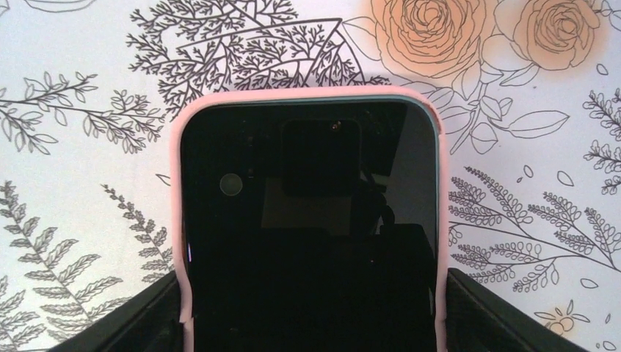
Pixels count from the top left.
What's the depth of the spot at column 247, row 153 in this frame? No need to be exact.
3 inches
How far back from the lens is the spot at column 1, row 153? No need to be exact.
4 inches
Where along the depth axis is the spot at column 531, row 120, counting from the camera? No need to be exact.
4 inches
